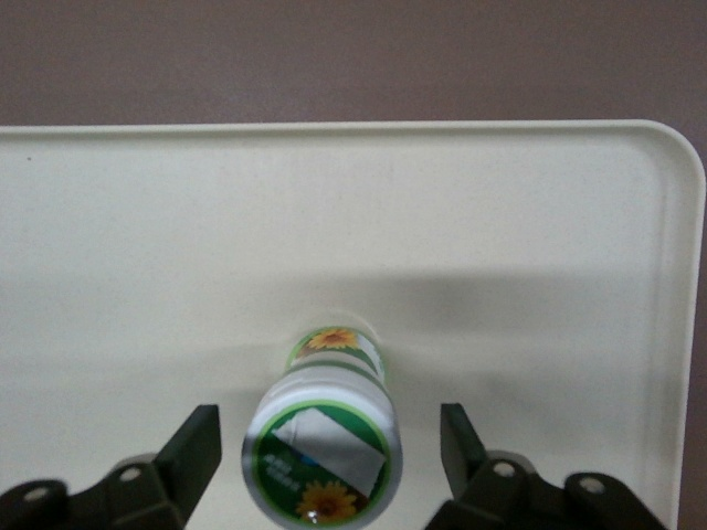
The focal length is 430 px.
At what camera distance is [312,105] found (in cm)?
21.1

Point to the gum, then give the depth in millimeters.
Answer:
(324, 443), 136 millimeters

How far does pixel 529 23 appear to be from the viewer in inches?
8.12

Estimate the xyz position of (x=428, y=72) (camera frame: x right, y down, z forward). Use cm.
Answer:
(3.4, -9.5, 20.9)

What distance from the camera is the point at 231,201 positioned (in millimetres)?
215

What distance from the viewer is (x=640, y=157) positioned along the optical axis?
211mm

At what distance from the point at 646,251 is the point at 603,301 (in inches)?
1.32

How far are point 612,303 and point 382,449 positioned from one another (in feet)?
0.51

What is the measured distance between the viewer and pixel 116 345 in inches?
8.82

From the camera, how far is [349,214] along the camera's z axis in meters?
0.22

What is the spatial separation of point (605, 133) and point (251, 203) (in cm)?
18.1

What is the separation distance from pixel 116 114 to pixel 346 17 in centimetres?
12.5

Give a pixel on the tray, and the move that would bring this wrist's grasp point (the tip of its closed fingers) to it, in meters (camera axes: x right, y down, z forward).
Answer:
(133, 221), offset (-0.106, -0.076, 0.062)

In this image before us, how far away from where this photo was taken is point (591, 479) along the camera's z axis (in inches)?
3.63

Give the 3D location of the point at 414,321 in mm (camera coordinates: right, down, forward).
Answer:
(29, 29, 222)

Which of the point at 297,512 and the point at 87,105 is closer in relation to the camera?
the point at 297,512

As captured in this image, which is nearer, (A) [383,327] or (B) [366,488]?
(B) [366,488]

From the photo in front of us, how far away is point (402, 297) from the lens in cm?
22.0
